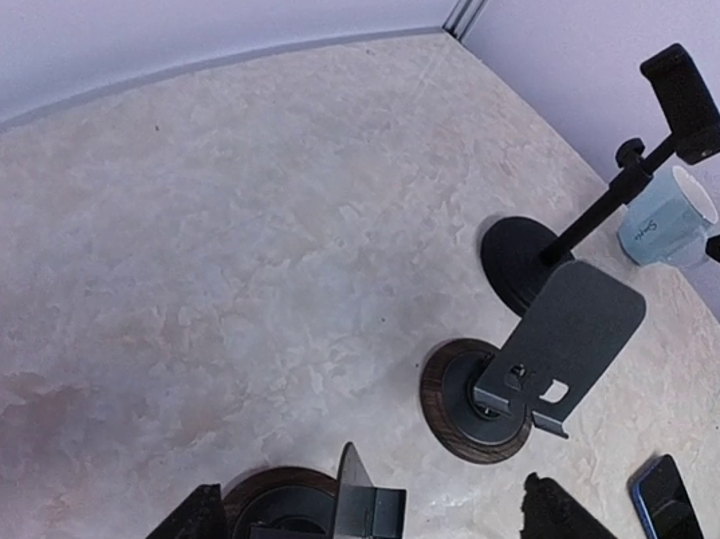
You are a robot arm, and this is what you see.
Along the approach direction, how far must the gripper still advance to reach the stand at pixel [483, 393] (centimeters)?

14.2 cm

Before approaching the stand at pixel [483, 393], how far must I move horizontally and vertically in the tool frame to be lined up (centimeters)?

right by 6.4 cm and down by 9.0 cm

